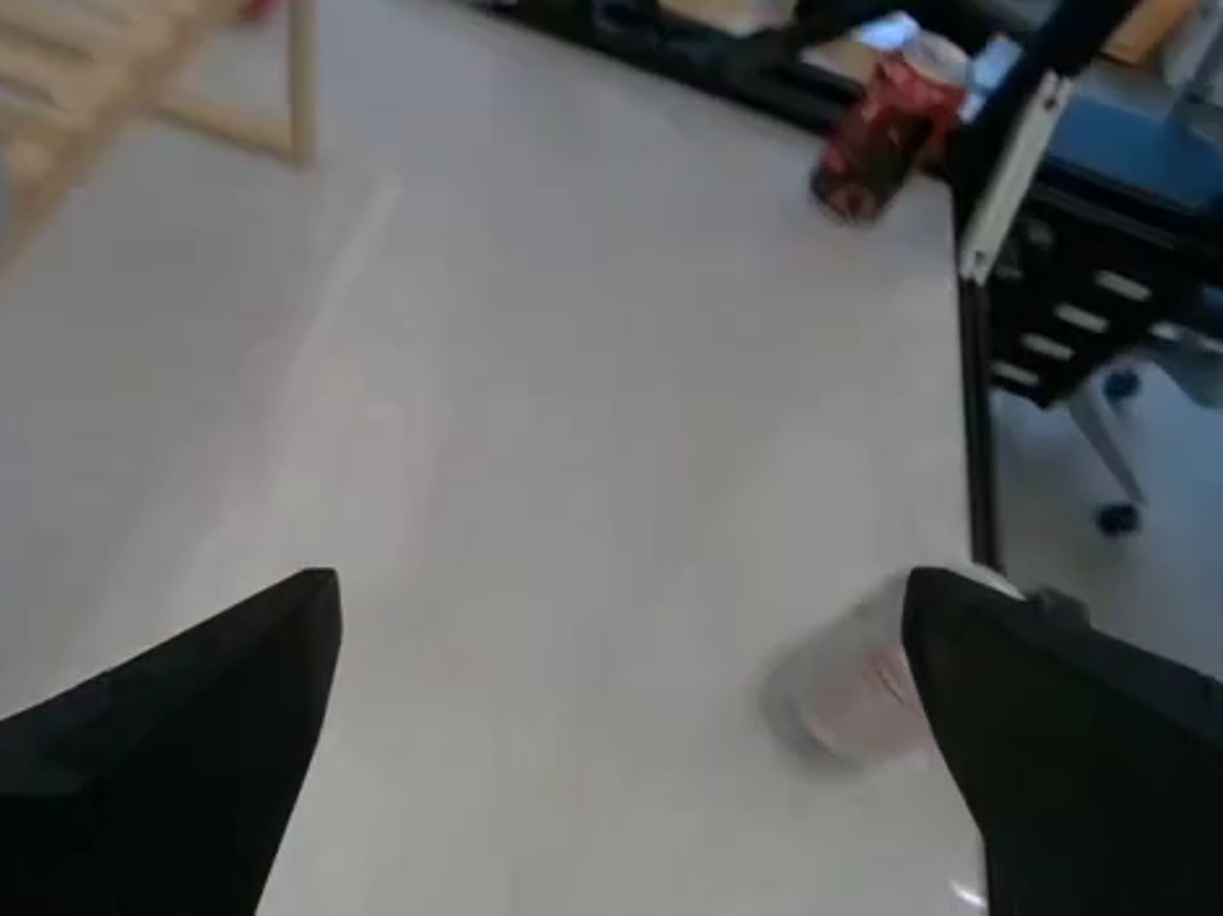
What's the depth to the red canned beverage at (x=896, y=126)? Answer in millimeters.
567 mm.
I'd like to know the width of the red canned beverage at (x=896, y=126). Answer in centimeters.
5.7 cm.
